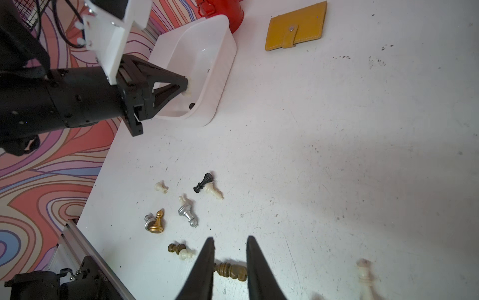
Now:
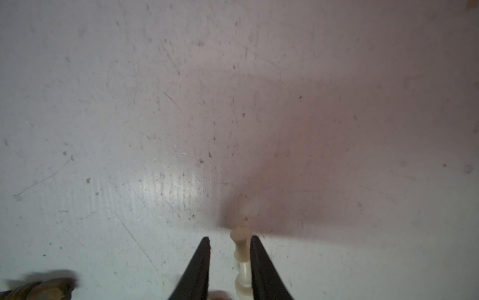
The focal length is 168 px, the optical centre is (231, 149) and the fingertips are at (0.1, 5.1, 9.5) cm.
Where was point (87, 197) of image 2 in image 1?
[273, 223]
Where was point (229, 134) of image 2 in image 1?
[354, 208]
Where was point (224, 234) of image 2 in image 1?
[349, 269]
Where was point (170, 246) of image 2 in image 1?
[311, 266]
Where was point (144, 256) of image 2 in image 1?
[293, 268]
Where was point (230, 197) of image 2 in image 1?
[354, 244]
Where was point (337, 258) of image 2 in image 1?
out of view
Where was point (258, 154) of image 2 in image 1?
[372, 222]
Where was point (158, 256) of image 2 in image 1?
[302, 272]
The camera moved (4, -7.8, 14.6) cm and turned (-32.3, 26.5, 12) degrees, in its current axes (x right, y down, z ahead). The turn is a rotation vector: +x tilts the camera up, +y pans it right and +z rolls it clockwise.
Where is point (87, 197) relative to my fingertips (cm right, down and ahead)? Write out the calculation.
Match in image 1: (273, 223)
Lens distortion: small
With the camera's turn undone = (273, 223) rotated by (32.3, -26.5, -12) degrees = (196, 121)
Disparity in x = 196 − 87 = 109 px
Pixels from centre = 196 − 231 = -35 px
Depth = (focal length × move right − pixels from centre × move ahead) / disparity = (168 × 4 − (-35) × 14.6) / 109 = (672 − (-511)) / 109 = 1183 / 109 = 10.9 cm
Right of the camera ≈ -9.3 cm
Down from the camera ≈ 2.9 cm
From the fingertips = (right, down, depth) − fingertips = (-9.3, 2.9, 10.9) − (0.1, 5.1, 9.5) = (-9.4, -2.2, 1.4) cm
Would closing now pinch that exact spot? no
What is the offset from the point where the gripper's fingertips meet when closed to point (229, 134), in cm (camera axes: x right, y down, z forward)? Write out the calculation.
Match in image 1: (354, 208)
Lens distortion: small, but non-square pixels can throw off triangulation
Estimated depth ≈ 9.7 cm
Right of the camera = (x − centre x) × depth / focal length = (229 − 231) × 9.7 / 168 = -0.1 cm
Down from the camera = (y − centre y) × depth / focal length = (134 − 149) × 9.7 / 168 = -0.9 cm
From the fingertips = (right, down, depth) − fingertips = (-0.1, -0.9, 9.7) − (0.1, 5.1, 9.5) = (-0.2, -6.0, 0.2) cm
Would closing now pinch that exact spot? no
